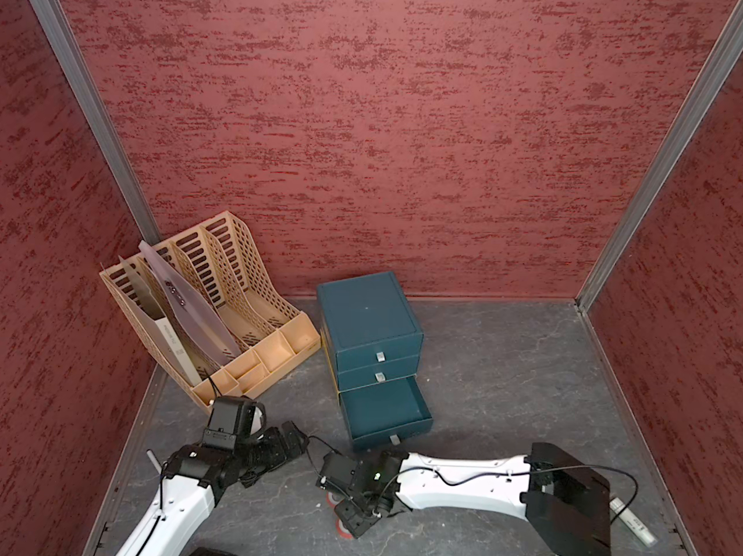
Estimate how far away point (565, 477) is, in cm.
51.7
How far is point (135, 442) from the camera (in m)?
0.993
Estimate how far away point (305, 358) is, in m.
1.080
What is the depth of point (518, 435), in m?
0.968
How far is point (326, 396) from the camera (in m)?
1.033
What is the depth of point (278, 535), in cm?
82.8
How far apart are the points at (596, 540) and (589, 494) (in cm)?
5.0
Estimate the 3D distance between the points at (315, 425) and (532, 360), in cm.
58.6
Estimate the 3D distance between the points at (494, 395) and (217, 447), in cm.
68.0
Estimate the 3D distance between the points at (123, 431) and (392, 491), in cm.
73.9
